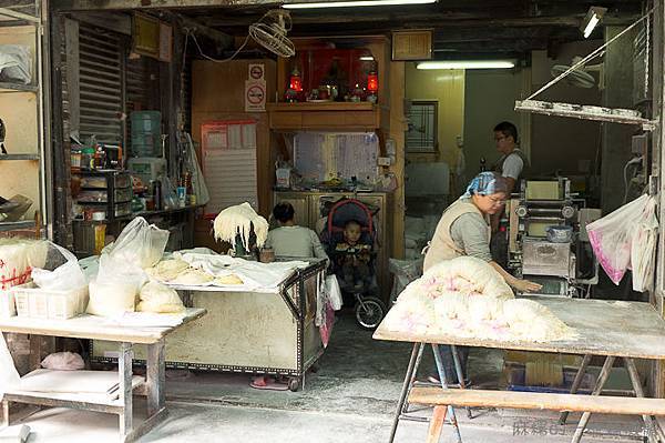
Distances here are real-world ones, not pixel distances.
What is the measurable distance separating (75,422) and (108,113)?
364 centimetres

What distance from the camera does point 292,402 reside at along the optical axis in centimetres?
599

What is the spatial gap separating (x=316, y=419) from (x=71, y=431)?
172 cm

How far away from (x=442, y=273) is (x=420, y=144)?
7.57 metres

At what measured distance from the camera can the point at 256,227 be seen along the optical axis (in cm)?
660

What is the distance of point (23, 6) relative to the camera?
6.14 meters

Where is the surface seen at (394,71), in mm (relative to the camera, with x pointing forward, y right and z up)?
(9719, 774, 1883)

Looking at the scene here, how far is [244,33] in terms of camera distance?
10.1 metres

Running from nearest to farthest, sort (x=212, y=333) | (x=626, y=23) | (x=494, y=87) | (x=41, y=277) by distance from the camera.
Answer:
1. (x=41, y=277)
2. (x=212, y=333)
3. (x=626, y=23)
4. (x=494, y=87)

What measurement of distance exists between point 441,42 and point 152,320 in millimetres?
7735

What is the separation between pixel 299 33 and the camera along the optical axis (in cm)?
970

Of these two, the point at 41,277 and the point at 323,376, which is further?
the point at 323,376

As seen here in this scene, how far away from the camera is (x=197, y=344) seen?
6.36 m

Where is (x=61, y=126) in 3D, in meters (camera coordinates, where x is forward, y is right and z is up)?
(6.52, -2.29, 0.80)

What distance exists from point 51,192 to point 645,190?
15.5 feet

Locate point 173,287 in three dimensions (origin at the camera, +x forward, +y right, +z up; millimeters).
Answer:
(5809, -1196, -492)

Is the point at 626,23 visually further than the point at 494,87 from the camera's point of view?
No

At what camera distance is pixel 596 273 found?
6.84m

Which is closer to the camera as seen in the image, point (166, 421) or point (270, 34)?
point (166, 421)

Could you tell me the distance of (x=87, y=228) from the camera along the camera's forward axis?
6.88 meters

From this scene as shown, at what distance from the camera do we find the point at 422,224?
421 inches

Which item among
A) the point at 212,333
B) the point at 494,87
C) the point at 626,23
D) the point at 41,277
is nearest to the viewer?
the point at 41,277

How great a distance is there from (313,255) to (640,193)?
10.3 ft
